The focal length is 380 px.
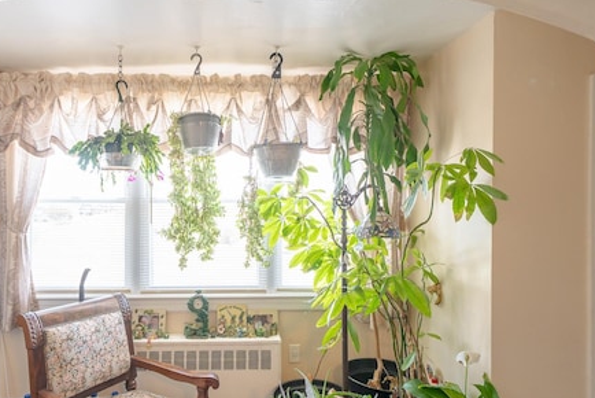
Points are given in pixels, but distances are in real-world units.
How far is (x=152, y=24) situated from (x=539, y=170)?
1.94 metres

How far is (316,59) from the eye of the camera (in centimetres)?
236

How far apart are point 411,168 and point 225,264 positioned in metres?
1.43

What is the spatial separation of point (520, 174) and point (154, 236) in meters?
2.16

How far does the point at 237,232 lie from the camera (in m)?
2.58

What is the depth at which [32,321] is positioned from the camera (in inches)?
65.8

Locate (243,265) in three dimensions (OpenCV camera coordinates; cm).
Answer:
(-39, 47, 258)

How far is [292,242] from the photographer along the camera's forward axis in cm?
213

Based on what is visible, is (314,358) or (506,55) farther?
(314,358)

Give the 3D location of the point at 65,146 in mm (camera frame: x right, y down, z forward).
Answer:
(-1447, -328, 2188)

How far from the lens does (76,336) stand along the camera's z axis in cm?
180

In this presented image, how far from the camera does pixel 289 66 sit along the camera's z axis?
242cm

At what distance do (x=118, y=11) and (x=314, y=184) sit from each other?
1.55 meters

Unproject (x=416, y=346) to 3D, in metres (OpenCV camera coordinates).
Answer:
(0.62, 0.80, 2.10)

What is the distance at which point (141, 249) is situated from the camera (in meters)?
2.54

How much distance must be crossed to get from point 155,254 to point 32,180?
3.06ft

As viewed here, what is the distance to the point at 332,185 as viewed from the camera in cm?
262

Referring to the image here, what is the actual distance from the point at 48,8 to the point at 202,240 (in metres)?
1.41

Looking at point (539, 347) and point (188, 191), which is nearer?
point (539, 347)

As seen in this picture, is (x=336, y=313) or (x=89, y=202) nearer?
(x=336, y=313)

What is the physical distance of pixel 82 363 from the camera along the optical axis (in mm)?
1801
